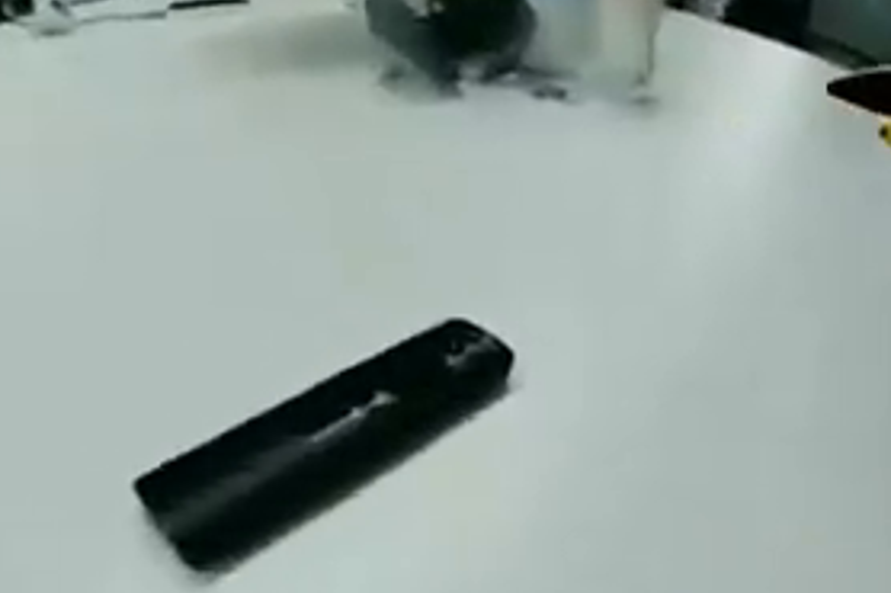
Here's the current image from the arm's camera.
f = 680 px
1. If the robot was trying to centre the black remote control, did its aim overshoot to the right?
yes
2. If this photo were cropped to just its left half, would most of the black remote control survive the crop?
yes
